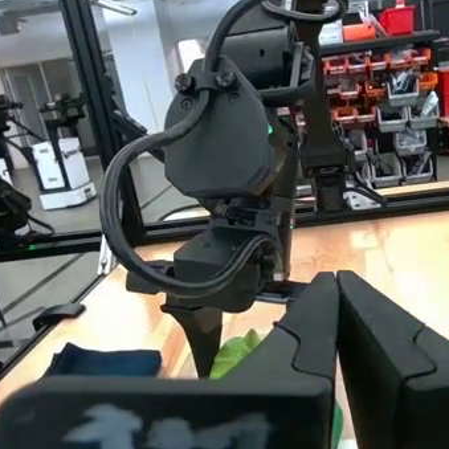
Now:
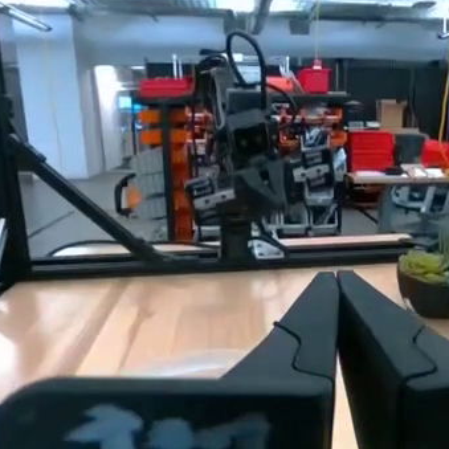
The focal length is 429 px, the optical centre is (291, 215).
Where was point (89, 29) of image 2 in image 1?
[170, 6]
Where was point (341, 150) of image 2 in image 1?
[432, 93]
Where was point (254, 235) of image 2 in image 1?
[349, 186]
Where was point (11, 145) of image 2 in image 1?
[116, 120]
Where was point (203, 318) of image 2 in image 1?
[305, 270]
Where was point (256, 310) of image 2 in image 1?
[356, 260]
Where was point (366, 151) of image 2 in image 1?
out of view
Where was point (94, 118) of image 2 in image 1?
hidden
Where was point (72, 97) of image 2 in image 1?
[162, 75]
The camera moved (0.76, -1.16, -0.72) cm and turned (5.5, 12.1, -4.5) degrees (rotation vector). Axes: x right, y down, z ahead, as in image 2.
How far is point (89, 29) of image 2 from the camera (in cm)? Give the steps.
Same point in image 1: (170, 6)
Lens distortion: small
Corrected for the turn = (170, 6) rotated by (-5.5, -12.1, 4.5) degrees = (89, 28)
Shift in y = 28 - 29 = -1 px, too small to triangulate
Depth ≈ 460.5 cm
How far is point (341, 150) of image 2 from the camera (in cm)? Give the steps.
Same point in image 1: (432, 93)
Lens distortion: small
Corrected for the turn = (432, 93) rotated by (-5.5, -12.1, 4.5) degrees = (342, 148)
Shift in y = 148 - 150 = -2 px, too small to triangulate
Depth ≈ 235.1 cm
